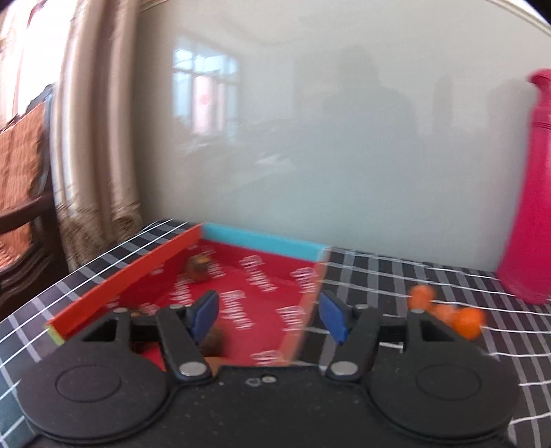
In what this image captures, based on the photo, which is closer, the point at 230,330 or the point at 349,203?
the point at 230,330

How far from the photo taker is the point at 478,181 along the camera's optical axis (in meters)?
0.323

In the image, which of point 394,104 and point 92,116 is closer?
point 394,104

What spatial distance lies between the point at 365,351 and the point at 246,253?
10.49 inches

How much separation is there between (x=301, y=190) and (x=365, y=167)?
0.394 ft

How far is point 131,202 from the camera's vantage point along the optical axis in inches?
20.11

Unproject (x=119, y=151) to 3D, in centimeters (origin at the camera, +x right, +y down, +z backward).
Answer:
(-31.9, -17.7, -45.5)

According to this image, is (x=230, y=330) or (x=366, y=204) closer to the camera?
(x=230, y=330)

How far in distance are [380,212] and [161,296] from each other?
358 mm

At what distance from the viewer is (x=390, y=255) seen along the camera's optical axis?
42.4 cm

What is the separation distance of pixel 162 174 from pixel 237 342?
0.449m

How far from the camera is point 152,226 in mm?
455

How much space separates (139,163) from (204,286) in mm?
417

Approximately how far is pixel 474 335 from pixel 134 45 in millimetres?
755

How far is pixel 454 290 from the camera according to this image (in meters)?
0.294

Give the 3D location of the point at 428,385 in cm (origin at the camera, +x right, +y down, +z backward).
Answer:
(3.8, 3.6, -4.4)

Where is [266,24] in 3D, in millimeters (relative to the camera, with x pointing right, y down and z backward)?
(-6, -380, -350)

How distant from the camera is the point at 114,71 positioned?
14.96 inches

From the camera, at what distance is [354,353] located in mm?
62

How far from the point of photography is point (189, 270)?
0.298 meters

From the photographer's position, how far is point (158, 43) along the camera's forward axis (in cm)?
42.2

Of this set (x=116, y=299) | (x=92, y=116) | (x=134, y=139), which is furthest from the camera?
(x=134, y=139)

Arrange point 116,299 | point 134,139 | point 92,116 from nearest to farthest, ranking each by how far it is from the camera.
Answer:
point 116,299 → point 92,116 → point 134,139
